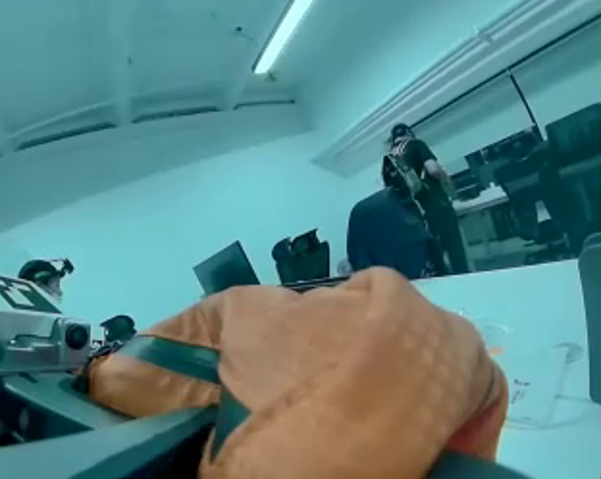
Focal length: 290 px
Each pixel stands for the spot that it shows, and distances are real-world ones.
distance from the spot at (465, 147) to the spot at (33, 399) is roughly 3.87 meters
distance from the spot at (164, 122) to the spot at (322, 14) is roughly 2.26 meters
distance from the spot at (195, 162) to the spot at (245, 108) is roughly 1.21 meters
From where the picture was taken, the spot at (195, 162) is about 3.28 meters away.
